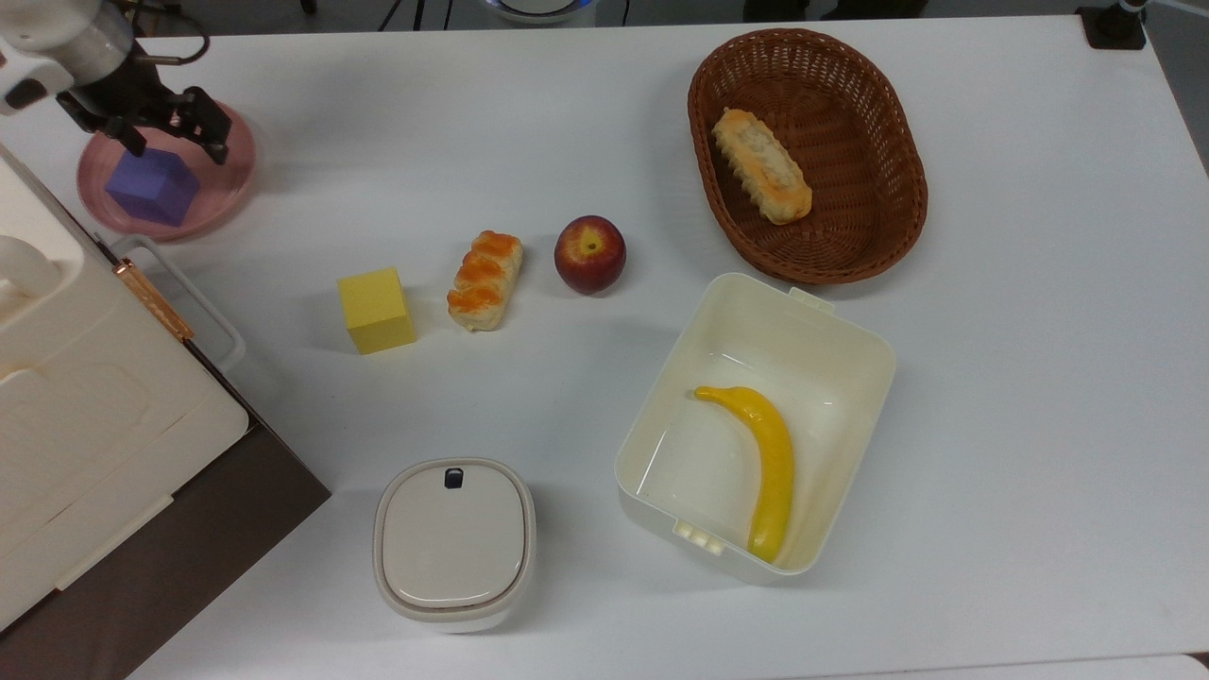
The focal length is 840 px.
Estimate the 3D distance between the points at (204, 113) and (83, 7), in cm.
14.8
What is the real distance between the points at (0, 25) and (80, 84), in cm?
8.0
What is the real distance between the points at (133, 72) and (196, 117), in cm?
6.6
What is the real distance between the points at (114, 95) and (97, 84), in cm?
1.7
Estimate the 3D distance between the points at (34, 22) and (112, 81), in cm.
8.6
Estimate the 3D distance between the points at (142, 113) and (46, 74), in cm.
10.9
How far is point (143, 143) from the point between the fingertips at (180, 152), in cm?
4.3
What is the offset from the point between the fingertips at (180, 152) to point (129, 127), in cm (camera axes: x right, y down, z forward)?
-4.2, -2.1, -2.1
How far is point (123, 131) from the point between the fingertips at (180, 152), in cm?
5.5
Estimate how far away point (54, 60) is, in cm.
68.4
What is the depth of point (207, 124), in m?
0.807
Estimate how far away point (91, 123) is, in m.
0.837
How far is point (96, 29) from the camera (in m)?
0.684
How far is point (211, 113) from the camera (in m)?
0.810
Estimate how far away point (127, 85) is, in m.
0.744
